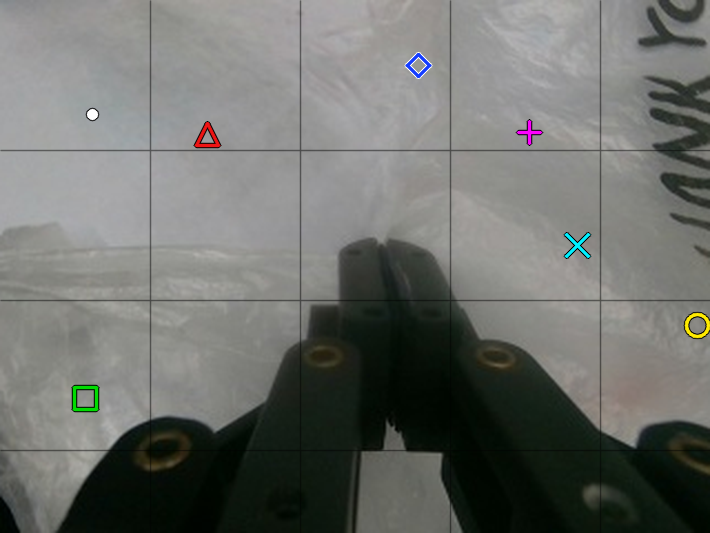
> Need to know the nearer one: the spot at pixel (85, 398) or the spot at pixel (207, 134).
the spot at pixel (85, 398)
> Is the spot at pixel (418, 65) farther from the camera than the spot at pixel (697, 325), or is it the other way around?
the spot at pixel (418, 65)
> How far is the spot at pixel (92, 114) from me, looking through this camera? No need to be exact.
17cm
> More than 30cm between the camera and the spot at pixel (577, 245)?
no
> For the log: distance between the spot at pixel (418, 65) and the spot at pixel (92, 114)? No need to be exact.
12cm
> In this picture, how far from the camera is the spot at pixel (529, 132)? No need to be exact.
17cm
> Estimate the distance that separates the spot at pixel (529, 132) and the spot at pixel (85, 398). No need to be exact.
16cm
